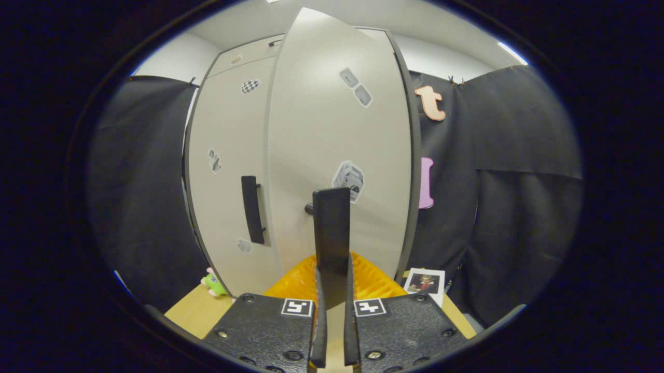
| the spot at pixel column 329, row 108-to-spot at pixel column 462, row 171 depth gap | 19.8cm |
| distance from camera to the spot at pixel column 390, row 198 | 14.4cm |
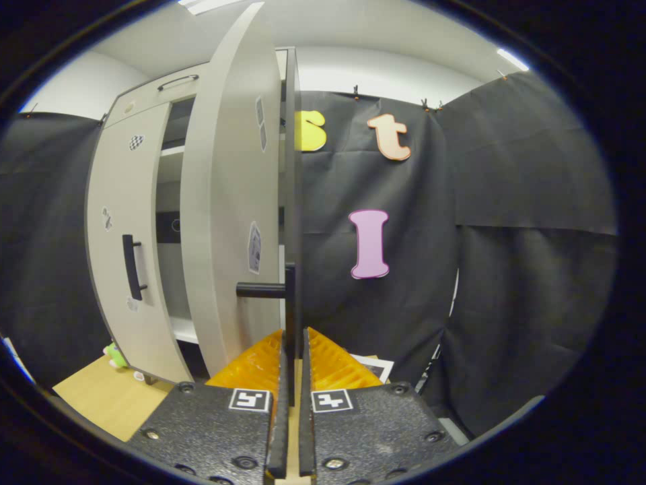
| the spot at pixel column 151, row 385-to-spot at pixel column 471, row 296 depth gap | 18.3cm |
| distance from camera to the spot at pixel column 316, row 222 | 33.9cm |
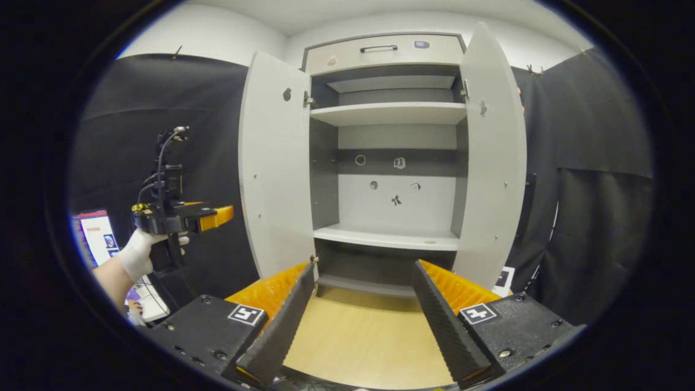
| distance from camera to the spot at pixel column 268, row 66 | 36.3cm |
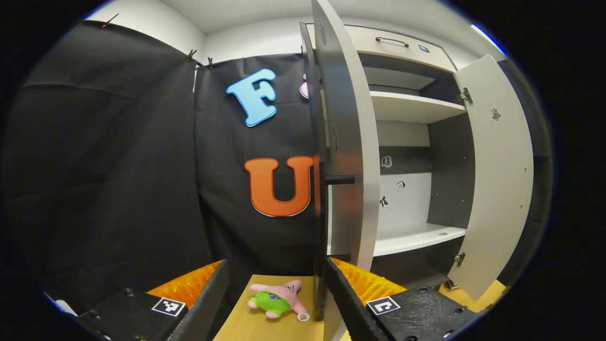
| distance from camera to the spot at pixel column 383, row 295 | 7.5cm |
